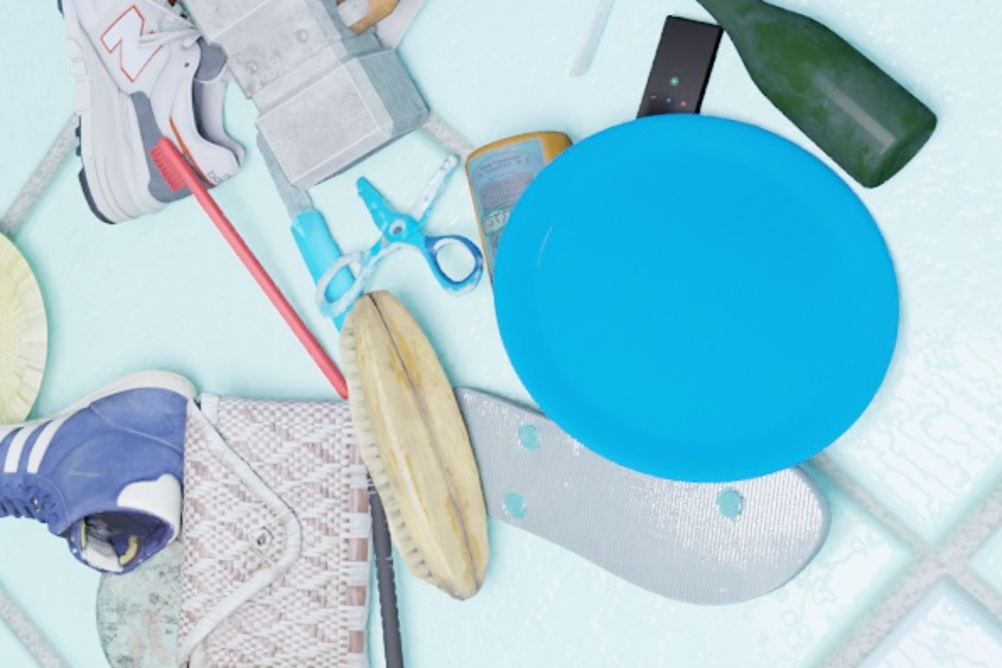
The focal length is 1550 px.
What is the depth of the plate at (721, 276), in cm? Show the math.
Opposite edges: (492, 296), (901, 296)
Physical span across the view: about 23.3 cm
Span in pixels = 901 - 492 = 409 px
Distance = focal length * physical span / span in pixels = 1550 * 23.3 / 409 = 88.3 cm
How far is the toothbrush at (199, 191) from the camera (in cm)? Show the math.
Opposite edges: (155, 141), (343, 378)
Physical span across the view: about 20.1 cm
Span in pixels = sqrt((343 - 155)^2 + (378 - 141)^2) = 303 px
Distance = focal length * physical span / span in pixels = 1550 * 20.1 / 303 = 102.8 cm
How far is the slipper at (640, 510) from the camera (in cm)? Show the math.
Opposite edges: (473, 450), (827, 536)
Physical span across the view: about 21.7 cm
Span in pixels = sqrt((827 - 473)^2 + (536 - 450)^2) = 364 px
Distance = focal length * physical span / span in pixels = 1550 * 21.7 / 364 = 92.4 cm
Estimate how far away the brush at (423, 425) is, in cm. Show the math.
Opposite edges: (365, 295), (466, 600)
Physical span across the view: about 19.7 cm
Span in pixels = sqrt((466 - 365)^2 + (600 - 295)^2) = 321 px
Distance = focal length * physical span / span in pixels = 1550 * 19.7 / 321 = 95.1 cm
